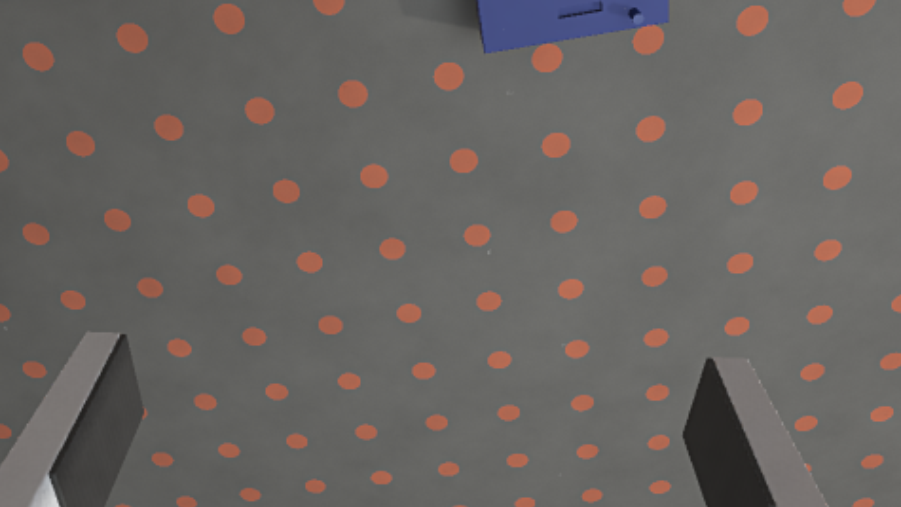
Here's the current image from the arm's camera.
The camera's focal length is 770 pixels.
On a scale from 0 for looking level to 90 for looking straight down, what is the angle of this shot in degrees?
54 degrees

